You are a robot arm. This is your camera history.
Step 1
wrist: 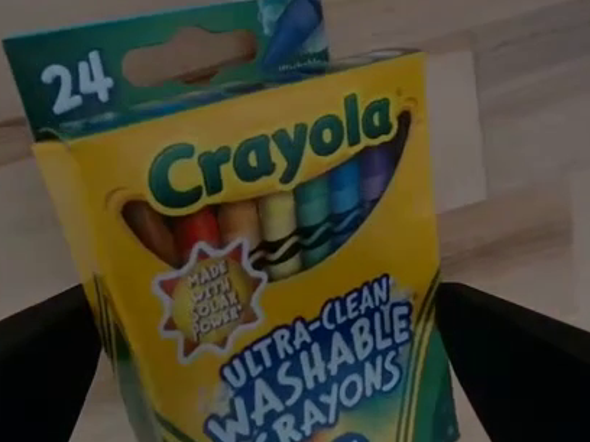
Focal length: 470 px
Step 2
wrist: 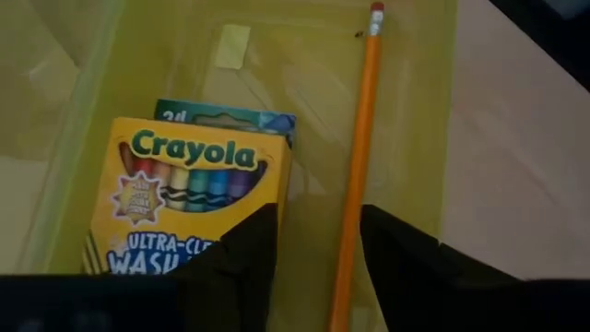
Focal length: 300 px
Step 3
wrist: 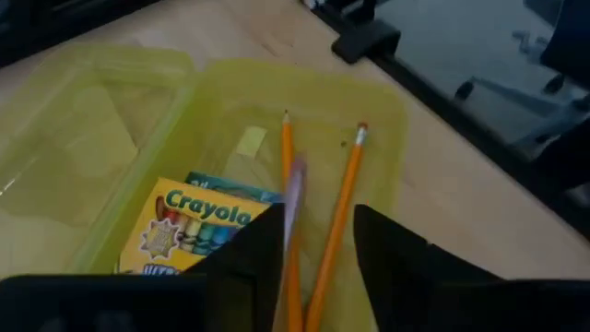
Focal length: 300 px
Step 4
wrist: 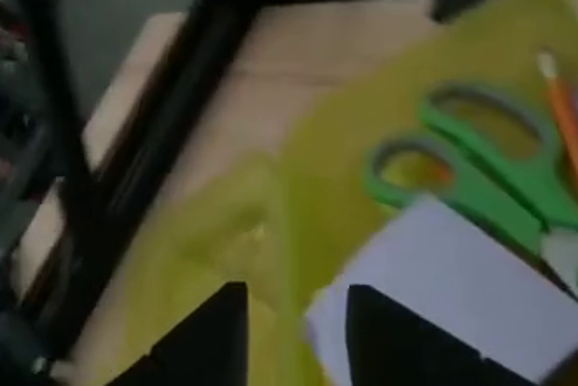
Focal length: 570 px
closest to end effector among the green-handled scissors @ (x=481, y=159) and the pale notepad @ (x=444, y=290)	the pale notepad
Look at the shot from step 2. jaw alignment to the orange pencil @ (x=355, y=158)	1.7cm to the right; 1.3cm up
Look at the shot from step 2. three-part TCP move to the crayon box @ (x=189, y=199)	5.2cm to the left; 0.5cm up; 0.8cm forward
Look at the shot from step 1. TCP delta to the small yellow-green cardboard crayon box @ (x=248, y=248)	0.8cm to the left; 2.5cm up; 2.6cm back
